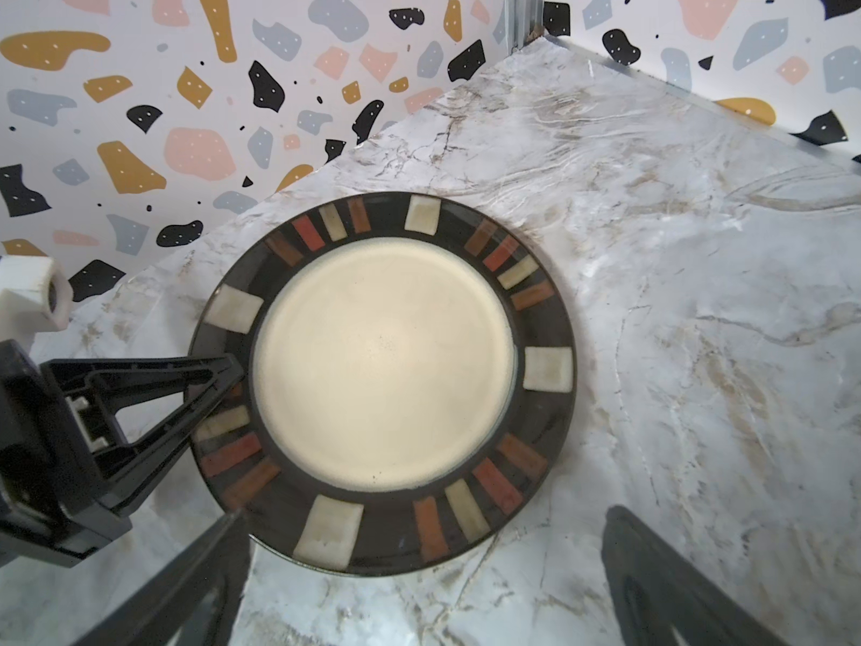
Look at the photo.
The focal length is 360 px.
is it lined up with the round black-striped ceramic plate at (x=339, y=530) within 4 cm or not
Reply YES or NO.
NO
remaining TCP advance to the round black-striped ceramic plate? (Unit: cm) Leave out the unit.
5.0
